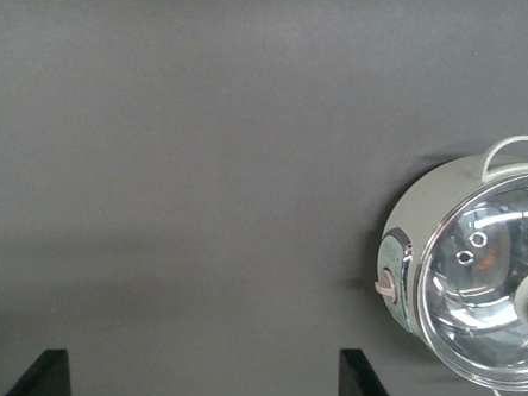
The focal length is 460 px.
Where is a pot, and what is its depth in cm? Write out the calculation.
Pixel: (502, 281)
Opposite edges: (488, 149), (488, 388)
Span in the image = 388 − 149 = 239 px
Real span ≈ 25.5 cm
Distance = focal length × real span ÷ span in the image = 460 × 25.5 ÷ 239 = 49.1 cm
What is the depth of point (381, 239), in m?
0.598
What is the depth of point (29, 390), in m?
0.124
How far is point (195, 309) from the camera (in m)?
0.625
